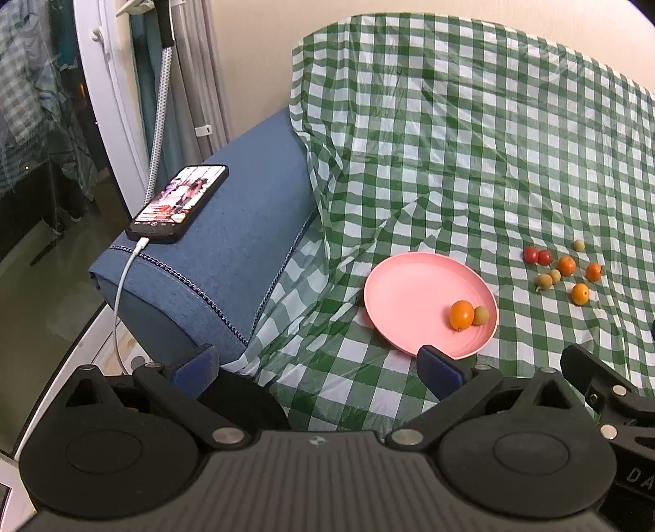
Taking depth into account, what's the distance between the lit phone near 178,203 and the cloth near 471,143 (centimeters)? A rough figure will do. ~62 cm
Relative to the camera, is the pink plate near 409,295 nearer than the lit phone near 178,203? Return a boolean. False
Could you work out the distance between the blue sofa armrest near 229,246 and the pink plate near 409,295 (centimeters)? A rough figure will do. approx 26 cm
